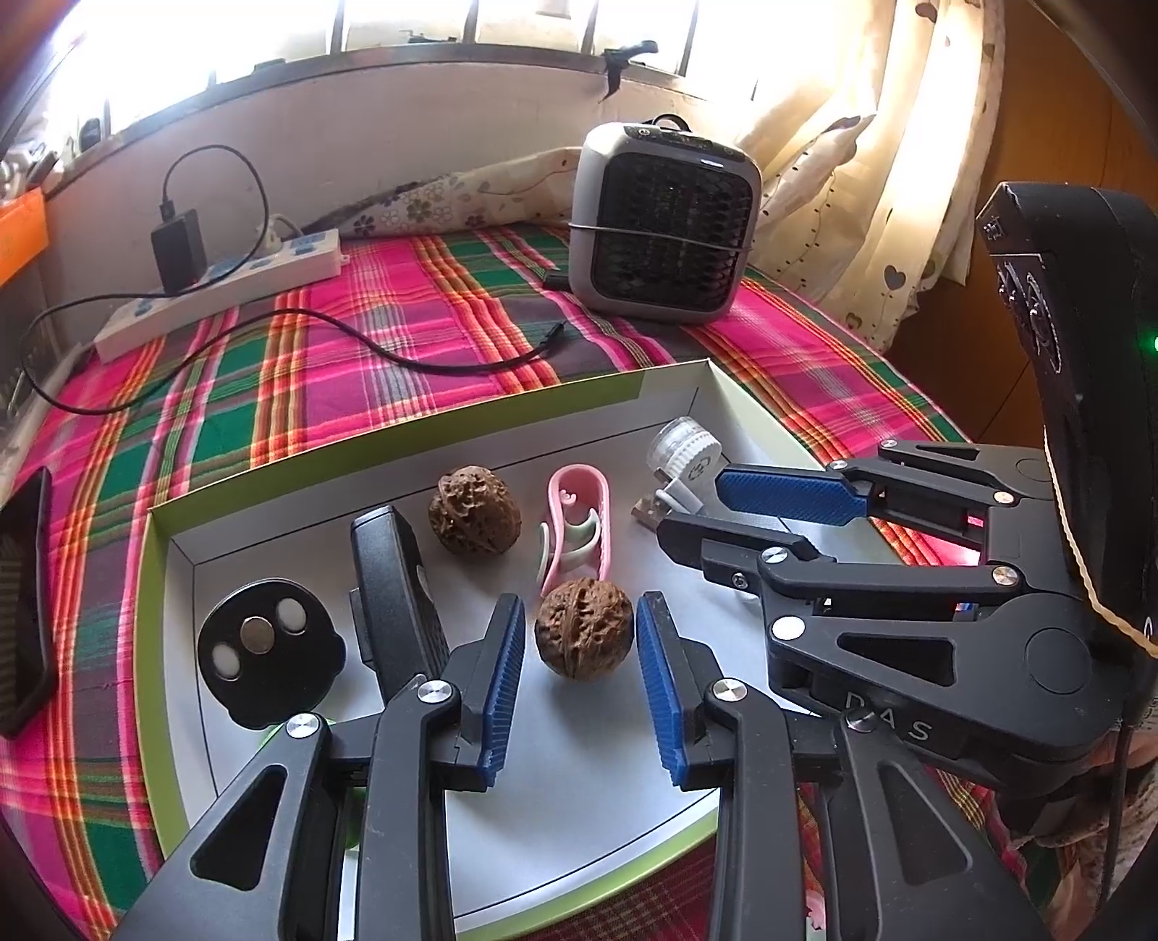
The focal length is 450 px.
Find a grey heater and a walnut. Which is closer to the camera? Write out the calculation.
Grey heater: at (665, 204), depth ≈ 22.2 cm
Walnut: at (585, 625), depth ≈ 11.5 cm
Compare the depths: 11.5 < 22.2
Closer: walnut
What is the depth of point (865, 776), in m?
0.049
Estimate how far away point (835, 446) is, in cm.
22.6
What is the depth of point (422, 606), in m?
0.112
